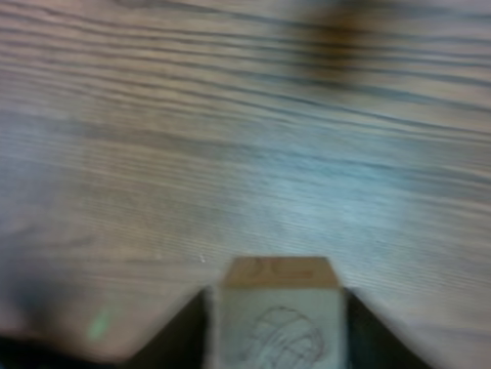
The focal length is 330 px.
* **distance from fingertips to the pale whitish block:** 0.018 m
